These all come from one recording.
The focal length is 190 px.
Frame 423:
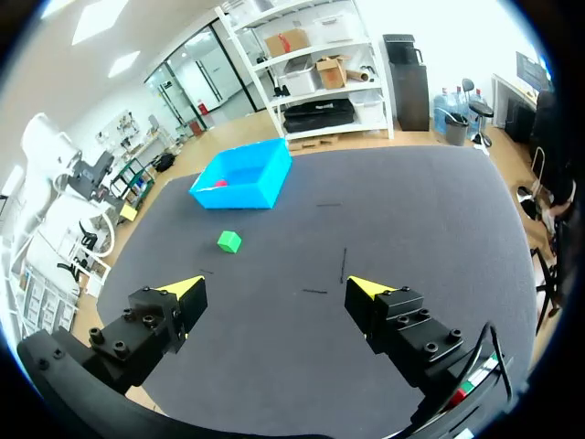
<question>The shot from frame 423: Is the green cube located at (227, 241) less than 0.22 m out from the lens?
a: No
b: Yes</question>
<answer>a</answer>
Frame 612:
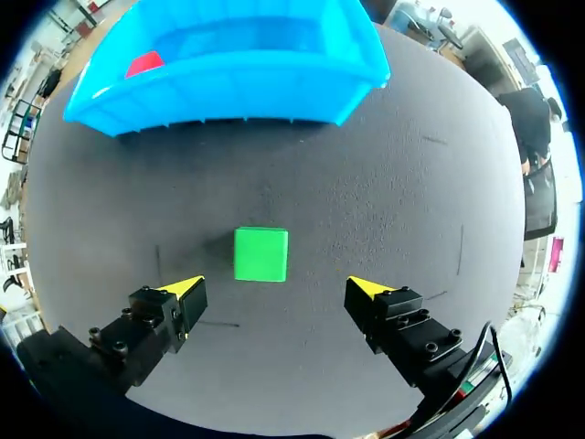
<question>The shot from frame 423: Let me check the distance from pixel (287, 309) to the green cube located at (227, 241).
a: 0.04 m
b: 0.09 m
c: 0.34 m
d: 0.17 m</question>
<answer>d</answer>
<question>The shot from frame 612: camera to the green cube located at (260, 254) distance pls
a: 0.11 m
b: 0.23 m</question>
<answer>a</answer>
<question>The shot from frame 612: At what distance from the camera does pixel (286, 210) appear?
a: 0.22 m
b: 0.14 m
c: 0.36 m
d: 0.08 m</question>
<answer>b</answer>
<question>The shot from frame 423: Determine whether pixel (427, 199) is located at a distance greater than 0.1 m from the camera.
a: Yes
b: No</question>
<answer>a</answer>
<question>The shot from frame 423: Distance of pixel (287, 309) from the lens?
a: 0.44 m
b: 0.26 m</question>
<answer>b</answer>
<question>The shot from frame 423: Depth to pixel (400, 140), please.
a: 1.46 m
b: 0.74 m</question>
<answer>a</answer>
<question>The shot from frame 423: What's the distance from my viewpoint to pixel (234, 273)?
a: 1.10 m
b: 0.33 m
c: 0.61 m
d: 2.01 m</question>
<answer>b</answer>
